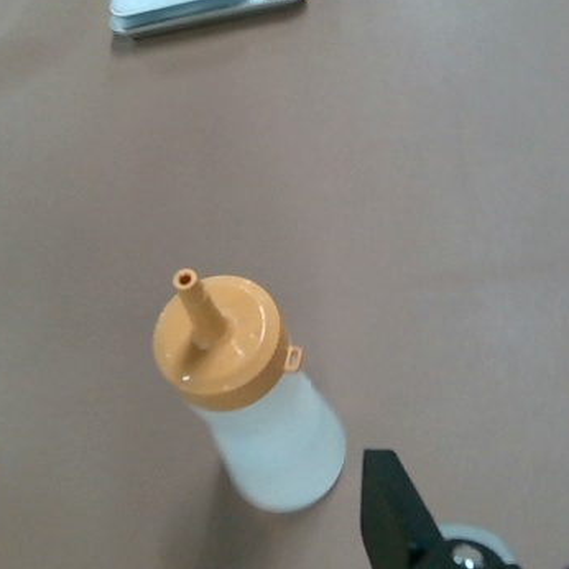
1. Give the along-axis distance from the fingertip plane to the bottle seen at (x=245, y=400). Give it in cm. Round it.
approximately 8 centimeters
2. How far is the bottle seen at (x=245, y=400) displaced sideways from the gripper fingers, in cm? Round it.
right by 2 centimeters
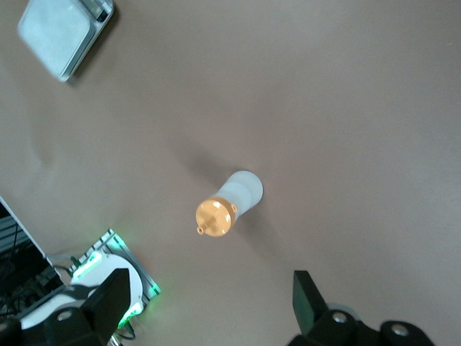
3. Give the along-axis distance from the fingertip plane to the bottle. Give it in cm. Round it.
approximately 22 centimeters
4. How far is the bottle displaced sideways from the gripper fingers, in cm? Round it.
right by 1 centimeter
